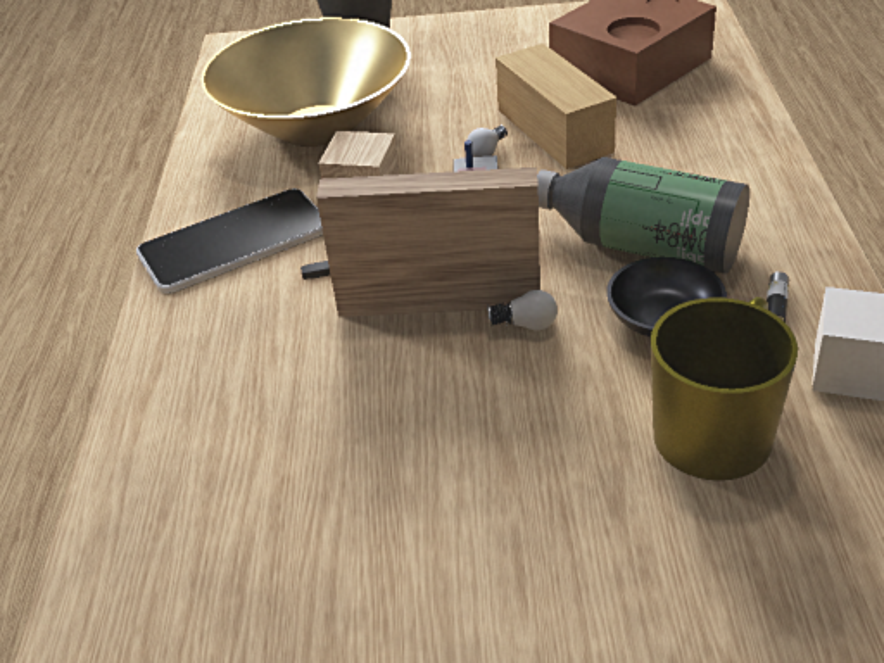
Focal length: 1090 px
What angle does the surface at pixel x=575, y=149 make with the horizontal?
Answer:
90°
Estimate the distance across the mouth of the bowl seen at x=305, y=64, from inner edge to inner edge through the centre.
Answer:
18.7 cm
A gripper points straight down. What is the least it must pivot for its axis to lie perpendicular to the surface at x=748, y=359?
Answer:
86°
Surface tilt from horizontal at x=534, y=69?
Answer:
0°
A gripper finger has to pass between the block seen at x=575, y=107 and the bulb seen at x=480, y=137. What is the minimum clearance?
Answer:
2.3 cm
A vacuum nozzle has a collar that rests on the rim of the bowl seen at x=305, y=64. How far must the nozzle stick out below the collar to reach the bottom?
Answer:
6.3 cm
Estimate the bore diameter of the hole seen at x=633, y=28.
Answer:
5.0 cm
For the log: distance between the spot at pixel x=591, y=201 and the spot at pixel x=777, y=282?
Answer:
14.8 cm
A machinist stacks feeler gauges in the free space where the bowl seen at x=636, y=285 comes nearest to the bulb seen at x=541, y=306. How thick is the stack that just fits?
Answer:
3.6 cm
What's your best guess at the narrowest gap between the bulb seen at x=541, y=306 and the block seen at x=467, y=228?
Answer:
0.6 cm
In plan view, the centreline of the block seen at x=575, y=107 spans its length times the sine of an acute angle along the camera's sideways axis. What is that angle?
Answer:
23°
